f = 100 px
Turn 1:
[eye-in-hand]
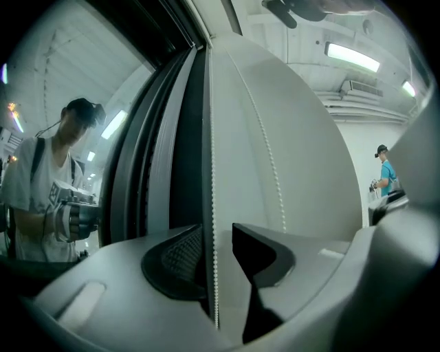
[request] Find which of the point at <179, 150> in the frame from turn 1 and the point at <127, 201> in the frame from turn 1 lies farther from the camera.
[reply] point at <179, 150> in the frame from turn 1
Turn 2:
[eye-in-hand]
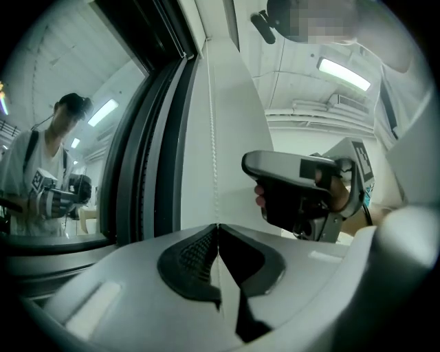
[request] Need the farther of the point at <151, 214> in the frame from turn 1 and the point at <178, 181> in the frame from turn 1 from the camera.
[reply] point at <178, 181> in the frame from turn 1
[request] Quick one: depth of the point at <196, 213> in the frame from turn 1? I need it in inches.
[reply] 4.9
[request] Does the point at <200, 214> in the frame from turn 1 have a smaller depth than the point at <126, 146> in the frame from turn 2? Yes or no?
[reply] Yes.
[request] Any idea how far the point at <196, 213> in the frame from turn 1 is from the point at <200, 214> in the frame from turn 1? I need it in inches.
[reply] 0.2
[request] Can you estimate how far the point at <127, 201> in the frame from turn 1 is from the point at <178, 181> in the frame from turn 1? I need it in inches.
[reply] 2.6
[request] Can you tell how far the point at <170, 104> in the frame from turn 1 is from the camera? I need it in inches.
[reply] 5.1
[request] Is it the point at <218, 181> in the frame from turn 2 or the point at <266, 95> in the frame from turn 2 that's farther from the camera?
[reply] point at <266, 95> in the frame from turn 2
